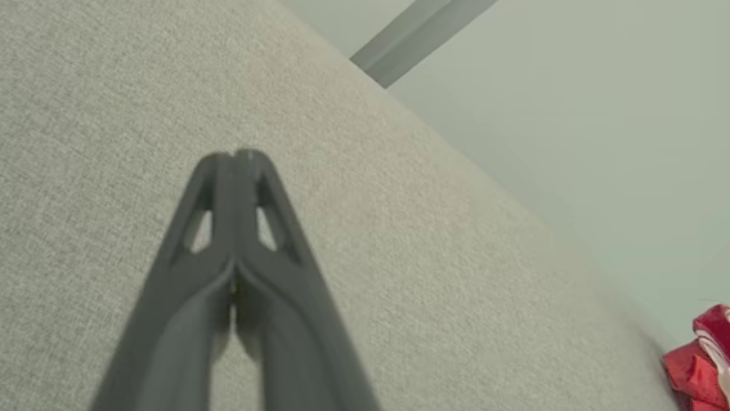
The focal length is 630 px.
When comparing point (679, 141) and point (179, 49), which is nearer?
point (179, 49)

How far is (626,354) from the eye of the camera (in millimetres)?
580

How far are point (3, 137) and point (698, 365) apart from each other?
23.02 inches

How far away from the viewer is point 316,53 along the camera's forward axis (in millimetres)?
460

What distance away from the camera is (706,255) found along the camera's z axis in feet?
3.656

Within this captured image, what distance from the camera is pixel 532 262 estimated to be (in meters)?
0.528

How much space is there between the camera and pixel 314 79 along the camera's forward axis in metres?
0.422

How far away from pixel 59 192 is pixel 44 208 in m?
0.010

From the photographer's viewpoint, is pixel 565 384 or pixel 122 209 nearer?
pixel 122 209

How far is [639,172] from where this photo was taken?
1.008 meters

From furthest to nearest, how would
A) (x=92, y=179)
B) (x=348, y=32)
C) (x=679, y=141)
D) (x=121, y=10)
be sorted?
(x=679, y=141), (x=348, y=32), (x=121, y=10), (x=92, y=179)

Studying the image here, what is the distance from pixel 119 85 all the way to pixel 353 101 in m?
0.216

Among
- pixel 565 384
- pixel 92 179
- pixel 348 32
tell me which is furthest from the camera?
pixel 348 32

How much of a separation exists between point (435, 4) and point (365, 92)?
1.273 ft

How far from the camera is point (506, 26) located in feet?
2.781

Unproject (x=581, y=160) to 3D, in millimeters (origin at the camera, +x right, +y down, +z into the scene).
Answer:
(301, -69, 992)

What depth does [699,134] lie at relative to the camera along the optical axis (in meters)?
0.971

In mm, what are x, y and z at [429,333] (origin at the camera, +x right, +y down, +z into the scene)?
(31, 65, 350)

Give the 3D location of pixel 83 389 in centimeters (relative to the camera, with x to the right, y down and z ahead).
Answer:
(-8.7, 5.9, 18.9)

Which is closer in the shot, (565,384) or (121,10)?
(121,10)

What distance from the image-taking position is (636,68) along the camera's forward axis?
899mm

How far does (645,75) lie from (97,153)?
829mm

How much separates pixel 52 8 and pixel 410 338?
0.774 ft
